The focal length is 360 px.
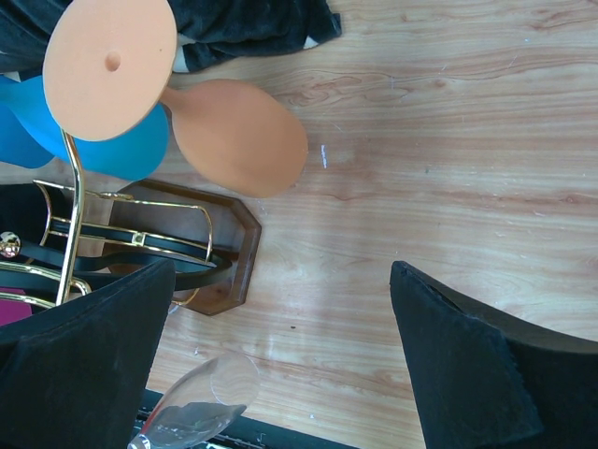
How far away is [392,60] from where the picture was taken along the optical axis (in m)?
0.381

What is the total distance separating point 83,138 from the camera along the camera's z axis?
16.0 centimetres

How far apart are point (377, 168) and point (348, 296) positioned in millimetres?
136

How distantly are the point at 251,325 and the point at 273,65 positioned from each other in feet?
0.993

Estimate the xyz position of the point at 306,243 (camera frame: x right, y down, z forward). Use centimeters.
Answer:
(1.2, 2.3, 39.6)

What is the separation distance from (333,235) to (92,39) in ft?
0.907

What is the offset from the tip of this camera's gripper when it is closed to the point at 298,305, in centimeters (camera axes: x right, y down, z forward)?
(0.9, 7.0, 24.4)

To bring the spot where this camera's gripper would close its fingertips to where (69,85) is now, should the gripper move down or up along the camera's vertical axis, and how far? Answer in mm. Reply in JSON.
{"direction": "up", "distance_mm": 83}

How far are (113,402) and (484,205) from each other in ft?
1.105

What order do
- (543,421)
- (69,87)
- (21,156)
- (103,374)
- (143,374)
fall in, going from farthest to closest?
(21,156) → (69,87) → (143,374) → (103,374) → (543,421)

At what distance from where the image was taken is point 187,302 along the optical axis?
0.422 m

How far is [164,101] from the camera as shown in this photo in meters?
0.202

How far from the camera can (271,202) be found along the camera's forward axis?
0.414m

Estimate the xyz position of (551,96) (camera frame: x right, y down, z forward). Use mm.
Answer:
(233, -114, 328)

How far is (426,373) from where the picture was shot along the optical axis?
0.109 meters

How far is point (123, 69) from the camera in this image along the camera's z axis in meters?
0.159

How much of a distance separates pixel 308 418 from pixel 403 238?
212mm

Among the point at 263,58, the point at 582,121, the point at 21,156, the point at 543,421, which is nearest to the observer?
the point at 543,421

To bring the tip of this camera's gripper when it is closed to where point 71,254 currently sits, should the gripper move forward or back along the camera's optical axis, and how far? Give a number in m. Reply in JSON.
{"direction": "forward", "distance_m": 0.021}

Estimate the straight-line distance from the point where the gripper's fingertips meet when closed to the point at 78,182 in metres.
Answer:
0.109

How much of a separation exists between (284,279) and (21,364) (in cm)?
33.8

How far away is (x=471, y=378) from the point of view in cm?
8.2

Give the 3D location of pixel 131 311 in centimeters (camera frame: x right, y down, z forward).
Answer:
(-5.1, 2.7, 11.1)

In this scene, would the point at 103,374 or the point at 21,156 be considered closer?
the point at 103,374

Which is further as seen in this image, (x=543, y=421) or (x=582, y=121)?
(x=582, y=121)

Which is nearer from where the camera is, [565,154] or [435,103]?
[565,154]

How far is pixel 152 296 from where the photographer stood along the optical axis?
128mm
